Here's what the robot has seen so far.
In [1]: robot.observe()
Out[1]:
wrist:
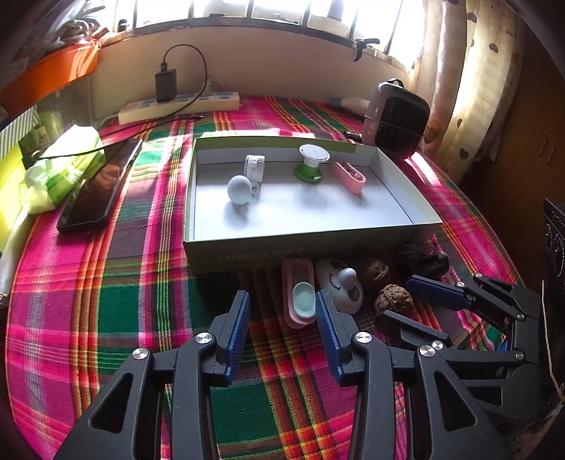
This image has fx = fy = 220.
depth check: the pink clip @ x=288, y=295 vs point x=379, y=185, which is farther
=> point x=379, y=185
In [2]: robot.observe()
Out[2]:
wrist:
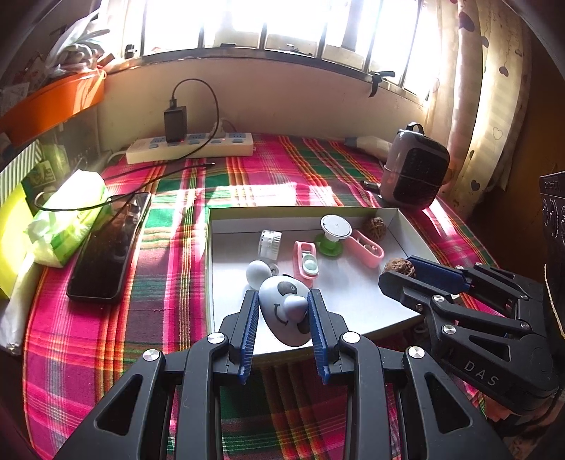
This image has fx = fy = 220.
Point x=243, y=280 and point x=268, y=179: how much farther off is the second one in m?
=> about 0.134 m
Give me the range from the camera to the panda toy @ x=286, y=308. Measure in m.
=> about 0.111 m
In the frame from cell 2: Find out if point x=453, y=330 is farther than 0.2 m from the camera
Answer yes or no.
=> no
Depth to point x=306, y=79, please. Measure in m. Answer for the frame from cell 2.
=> about 0.408 m
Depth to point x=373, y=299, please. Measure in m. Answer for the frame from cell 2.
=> about 0.199 m
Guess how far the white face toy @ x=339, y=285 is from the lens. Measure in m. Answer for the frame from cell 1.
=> about 0.136 m
